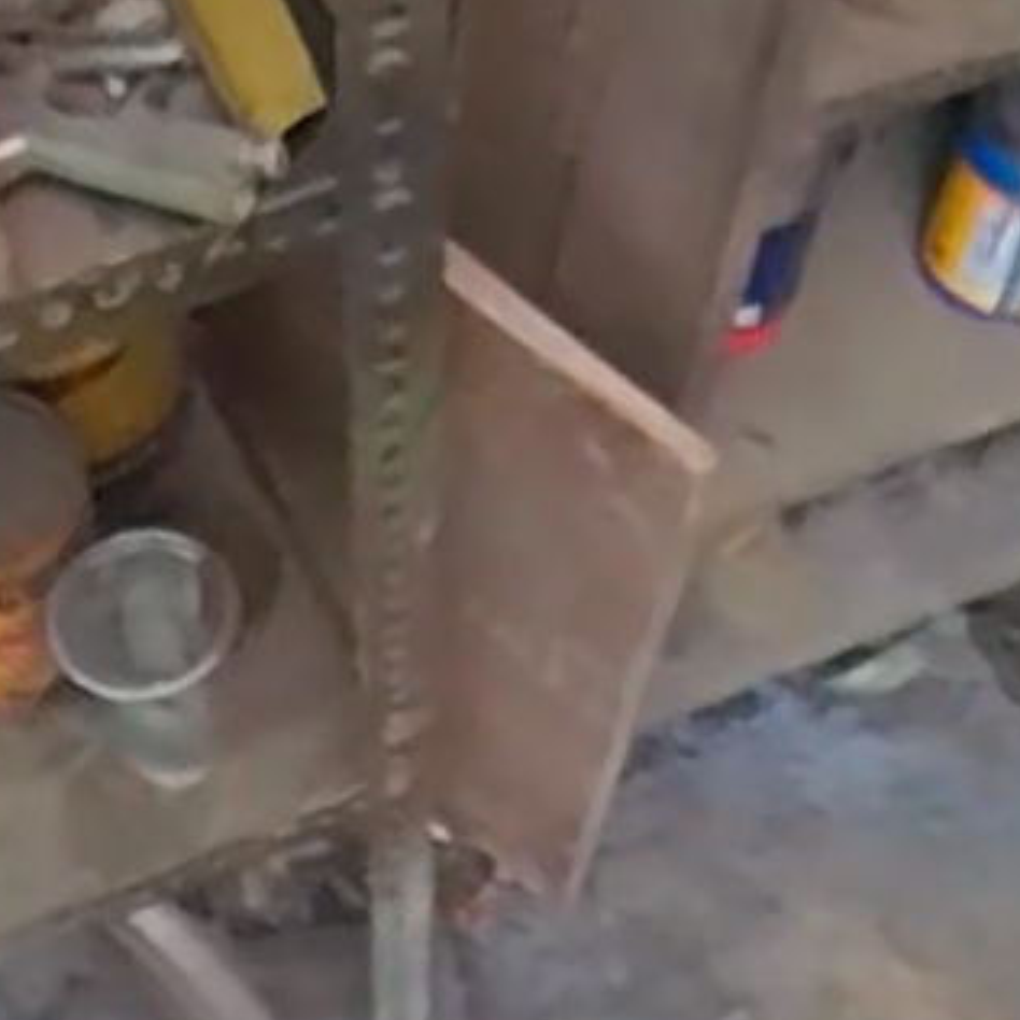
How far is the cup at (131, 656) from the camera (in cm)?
97.2
